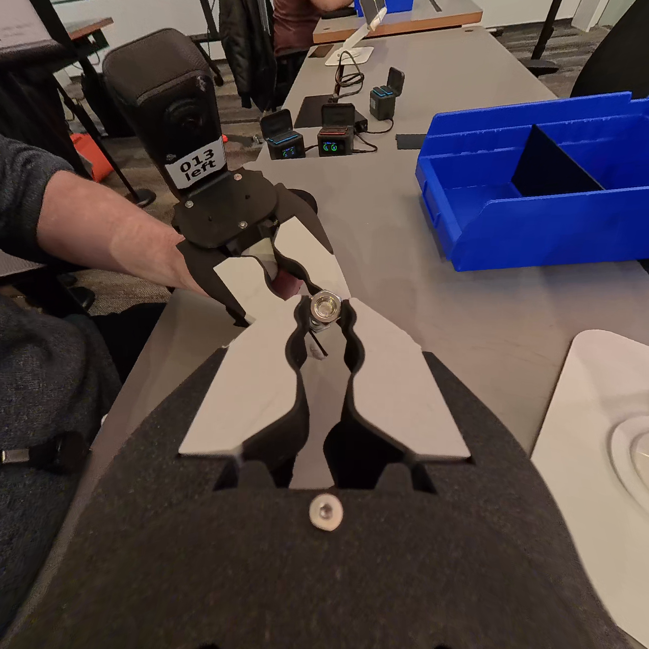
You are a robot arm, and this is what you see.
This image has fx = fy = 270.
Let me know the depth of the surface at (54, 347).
approx. 26.6 cm
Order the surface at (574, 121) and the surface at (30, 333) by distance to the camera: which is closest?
the surface at (30, 333)
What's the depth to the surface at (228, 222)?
approx. 18.7 cm
